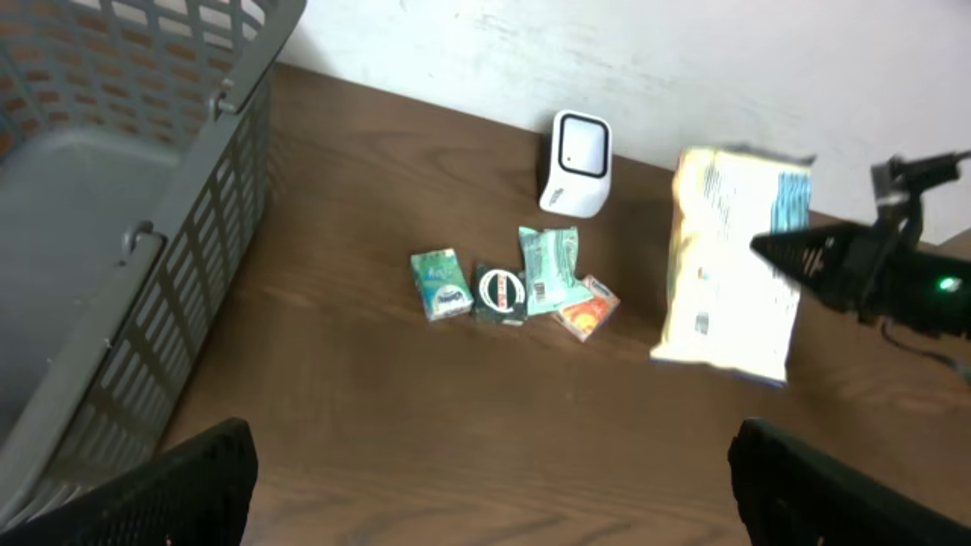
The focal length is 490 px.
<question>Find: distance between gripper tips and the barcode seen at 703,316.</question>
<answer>I estimate 41.0 centimeters.</answer>
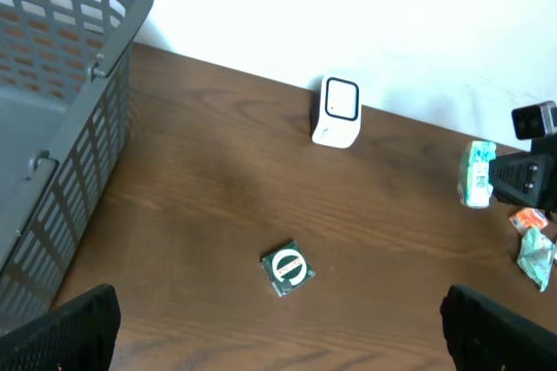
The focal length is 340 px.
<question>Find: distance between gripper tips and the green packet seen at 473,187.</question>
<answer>I estimate 36.9 centimeters.</answer>
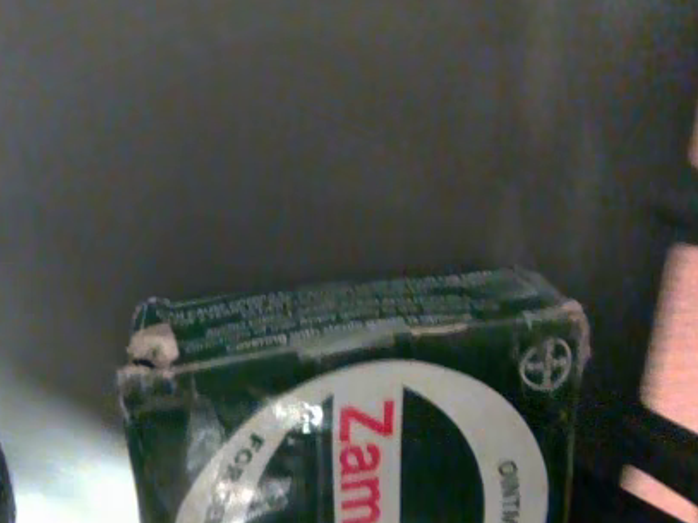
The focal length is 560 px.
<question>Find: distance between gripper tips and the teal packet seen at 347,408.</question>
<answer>I estimate 2.8 centimeters.</answer>
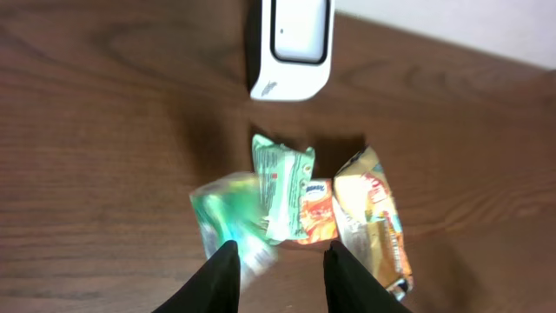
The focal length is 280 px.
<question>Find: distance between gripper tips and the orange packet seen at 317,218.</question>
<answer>I estimate 24.4 centimeters.</answer>
